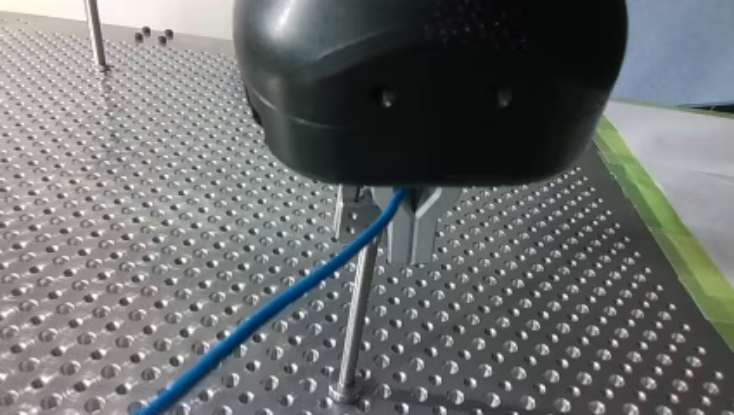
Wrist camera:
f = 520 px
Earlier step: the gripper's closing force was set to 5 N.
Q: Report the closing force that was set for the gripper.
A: 5 N
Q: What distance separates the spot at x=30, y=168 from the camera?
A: 0.406 m
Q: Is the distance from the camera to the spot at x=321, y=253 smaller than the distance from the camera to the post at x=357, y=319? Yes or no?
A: no
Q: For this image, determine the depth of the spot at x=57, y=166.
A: 0.418 m
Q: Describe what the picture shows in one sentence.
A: A blue cable runs to a gripper beneath a dark rounded housing, above a surface full of holes with thin upright posts on it.
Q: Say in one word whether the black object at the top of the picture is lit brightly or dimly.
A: Dimly
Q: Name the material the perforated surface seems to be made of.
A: Metal
